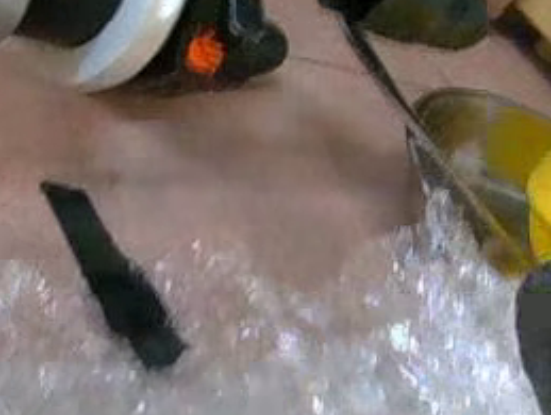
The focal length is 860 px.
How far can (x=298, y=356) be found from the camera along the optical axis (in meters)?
0.190

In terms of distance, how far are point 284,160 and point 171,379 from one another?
138 mm

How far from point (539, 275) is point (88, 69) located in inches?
5.51

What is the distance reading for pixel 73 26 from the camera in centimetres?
20.1

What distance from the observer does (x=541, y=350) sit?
9.9 cm

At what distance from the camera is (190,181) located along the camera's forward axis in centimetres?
26.5

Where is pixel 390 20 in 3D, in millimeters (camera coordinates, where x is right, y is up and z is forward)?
(31, 51, 237)

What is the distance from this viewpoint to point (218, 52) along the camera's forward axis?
22.3 centimetres

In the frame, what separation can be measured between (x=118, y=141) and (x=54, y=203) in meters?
0.044

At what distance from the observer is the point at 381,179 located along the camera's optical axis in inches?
12.86

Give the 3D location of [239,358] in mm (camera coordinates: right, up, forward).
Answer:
(-8, -34, 190)

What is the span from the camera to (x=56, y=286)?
7.86 inches

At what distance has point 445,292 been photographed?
0.199 metres

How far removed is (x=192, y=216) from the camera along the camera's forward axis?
0.826 ft

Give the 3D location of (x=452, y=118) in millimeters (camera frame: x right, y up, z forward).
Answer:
(68, 34, 338)

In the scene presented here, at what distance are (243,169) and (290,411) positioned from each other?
0.411 ft

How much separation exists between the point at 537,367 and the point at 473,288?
102 millimetres

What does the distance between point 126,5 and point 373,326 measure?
0.095 m
